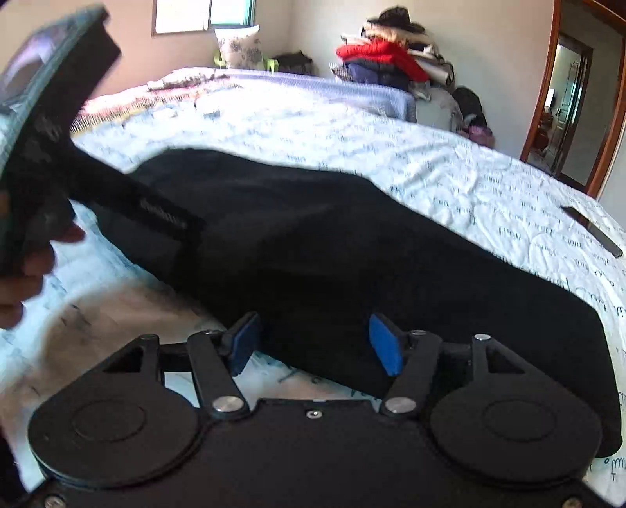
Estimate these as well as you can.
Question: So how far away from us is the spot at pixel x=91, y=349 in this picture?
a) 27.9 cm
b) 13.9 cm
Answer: b)

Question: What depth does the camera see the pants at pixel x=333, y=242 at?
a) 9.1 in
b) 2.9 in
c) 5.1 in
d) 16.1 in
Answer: a)

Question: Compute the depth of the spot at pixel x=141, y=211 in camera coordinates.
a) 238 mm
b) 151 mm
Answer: b)

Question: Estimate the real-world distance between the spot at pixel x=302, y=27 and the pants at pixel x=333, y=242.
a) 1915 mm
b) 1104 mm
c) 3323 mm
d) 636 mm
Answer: c)

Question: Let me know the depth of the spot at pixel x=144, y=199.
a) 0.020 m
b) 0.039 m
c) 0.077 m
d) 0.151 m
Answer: d)

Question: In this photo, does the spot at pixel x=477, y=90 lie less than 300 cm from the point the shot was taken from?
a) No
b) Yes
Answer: b)

